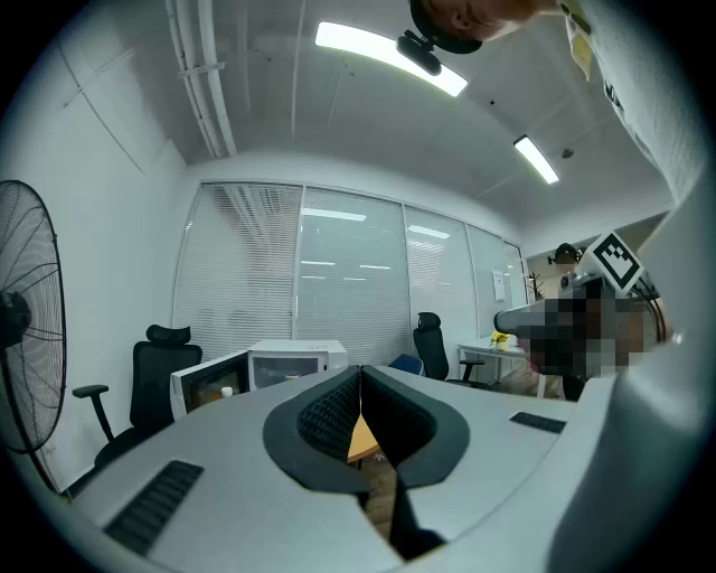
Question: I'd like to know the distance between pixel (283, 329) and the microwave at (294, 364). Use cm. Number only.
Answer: 71.5

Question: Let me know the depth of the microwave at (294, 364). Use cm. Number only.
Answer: 72.7

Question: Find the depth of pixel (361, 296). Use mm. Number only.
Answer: 1620

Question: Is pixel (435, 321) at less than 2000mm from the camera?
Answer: Yes.

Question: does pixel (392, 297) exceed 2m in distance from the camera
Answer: No.

